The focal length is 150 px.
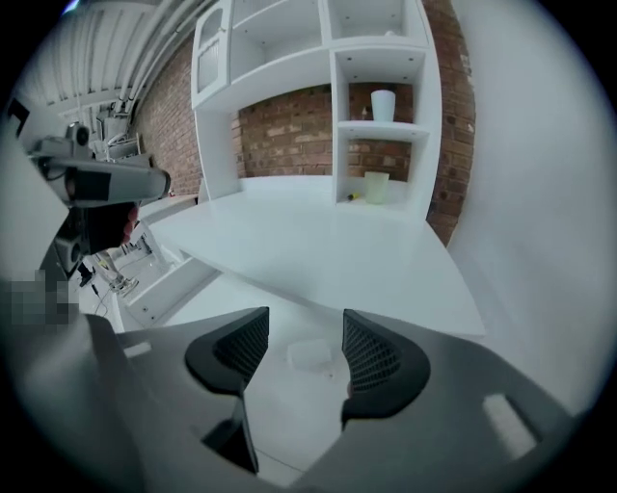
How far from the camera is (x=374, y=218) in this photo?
38.9cm

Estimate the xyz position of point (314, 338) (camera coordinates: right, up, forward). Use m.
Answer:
(0.010, -0.175, 0.237)

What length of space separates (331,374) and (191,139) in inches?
69.49

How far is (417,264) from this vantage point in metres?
0.213

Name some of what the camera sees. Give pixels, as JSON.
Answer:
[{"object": "drawer", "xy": [289, 408]}]

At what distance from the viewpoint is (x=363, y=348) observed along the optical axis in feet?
0.225

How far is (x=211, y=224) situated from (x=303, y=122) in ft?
2.197

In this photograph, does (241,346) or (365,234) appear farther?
(365,234)

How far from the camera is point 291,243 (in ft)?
0.926

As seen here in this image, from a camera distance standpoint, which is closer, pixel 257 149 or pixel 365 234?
pixel 365 234

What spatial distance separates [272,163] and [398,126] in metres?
0.716

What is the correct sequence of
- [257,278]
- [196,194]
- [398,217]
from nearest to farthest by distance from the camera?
[257,278] → [398,217] → [196,194]

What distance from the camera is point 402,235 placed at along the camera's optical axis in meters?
0.300

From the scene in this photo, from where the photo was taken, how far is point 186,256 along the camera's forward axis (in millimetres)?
331

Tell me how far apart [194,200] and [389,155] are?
1.503m

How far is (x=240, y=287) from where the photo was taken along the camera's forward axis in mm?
345

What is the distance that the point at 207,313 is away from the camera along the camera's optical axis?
27.2 cm

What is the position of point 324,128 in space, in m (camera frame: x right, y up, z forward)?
(0.075, 0.565, 0.615)
